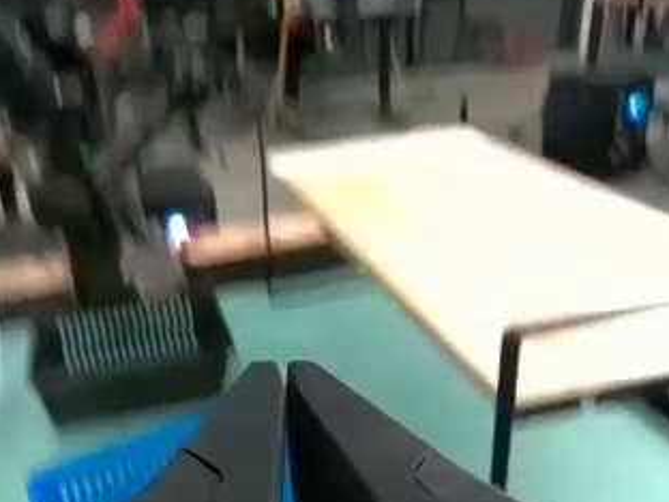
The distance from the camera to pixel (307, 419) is 8.6 cm.
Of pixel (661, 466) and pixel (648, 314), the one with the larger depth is pixel (661, 466).
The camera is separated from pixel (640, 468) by 47.4 cm.
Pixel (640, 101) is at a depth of 330.9 cm.
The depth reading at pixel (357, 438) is 7.8 cm.
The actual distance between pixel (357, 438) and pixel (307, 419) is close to 1.0 cm.
